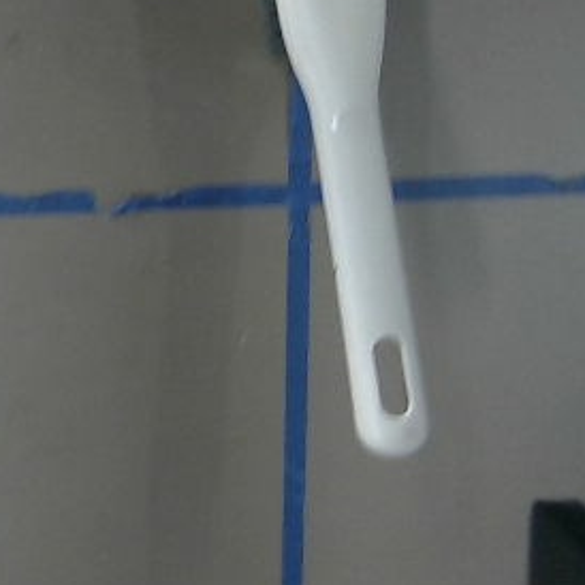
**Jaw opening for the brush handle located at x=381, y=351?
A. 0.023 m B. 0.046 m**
A.

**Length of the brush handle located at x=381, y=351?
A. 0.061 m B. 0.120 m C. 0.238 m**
B.

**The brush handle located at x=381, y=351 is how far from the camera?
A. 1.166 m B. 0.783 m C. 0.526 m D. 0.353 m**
D.

